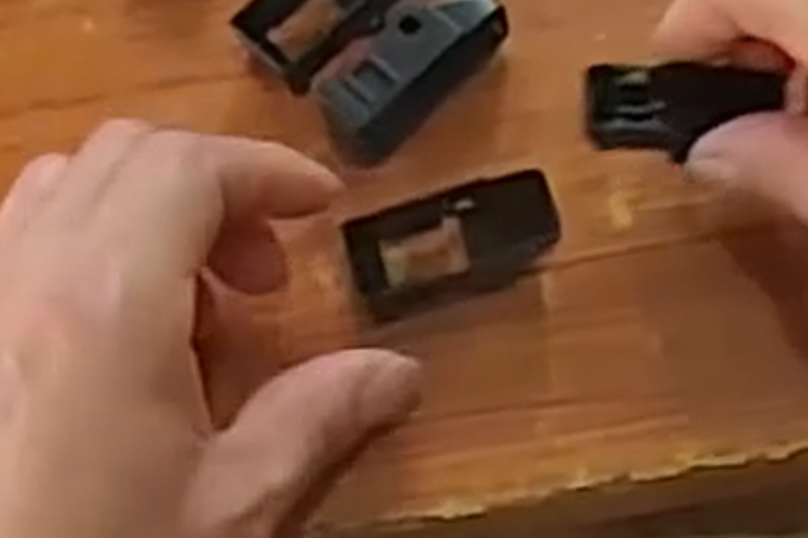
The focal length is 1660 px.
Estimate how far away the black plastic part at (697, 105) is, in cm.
39.0
